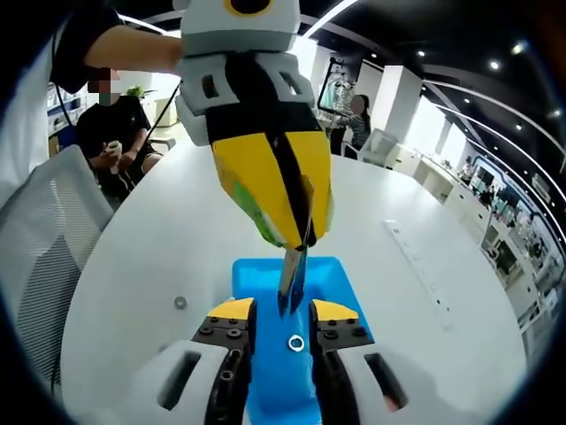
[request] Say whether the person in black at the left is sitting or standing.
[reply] The person in black at the left is sitting.
[request] Which is farther out, the point at x=295, y=227 or the point at x=140, y=235?
[reply] the point at x=140, y=235
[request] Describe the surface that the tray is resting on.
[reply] A smooth white tabletop
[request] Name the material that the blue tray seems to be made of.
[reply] Plastic
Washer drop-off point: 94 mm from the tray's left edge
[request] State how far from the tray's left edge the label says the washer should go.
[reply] 94 mm
[request] I'd like the distance from the camera to the washer at x=294, y=343.
[reply] about 16.7 cm
[request] Along the viewing direction, how far away is the point at x=213, y=320?
[reply] about 7.7 cm
